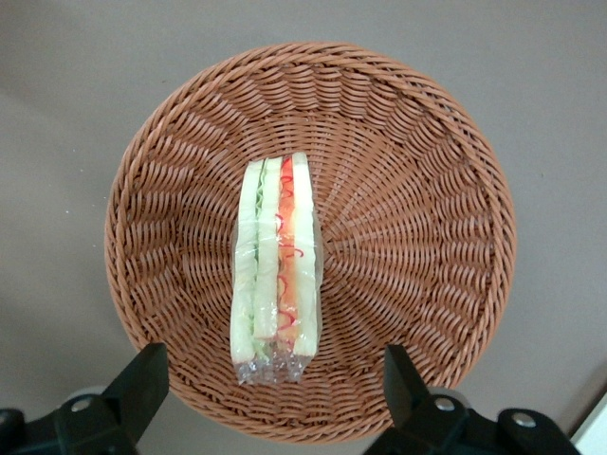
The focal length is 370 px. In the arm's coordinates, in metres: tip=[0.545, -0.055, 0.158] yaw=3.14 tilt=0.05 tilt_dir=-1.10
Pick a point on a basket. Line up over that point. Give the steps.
Basket: at (412, 194)
Going straight down, the gripper lands at: (284, 322)
Offset right in the image ≈ 0.094 m
Offset up in the image ≈ 0.065 m
Image right, in the arm's axes = (cos(yaw), sin(yaw)) = (cos(3.14), sin(3.14)) = (-1.000, 0.002)
Image up, in the arm's axes = (-sin(yaw), cos(yaw)) = (-0.002, -1.000)
Move = offset right × image right + offset up × image up = 0.094 × (-1.000, 0.002) + 0.065 × (-0.002, -1.000) = (-0.094, -0.065) m
New position = tip + move = (0.545, -0.055) + (-0.094, -0.065) = (0.451, -0.120) m
Distance to move = √((-0.094)² + (-0.065)²) = 0.114 m
Lined up before moving (within 0.02 m)? 0.114 ≥ 0.02, so no
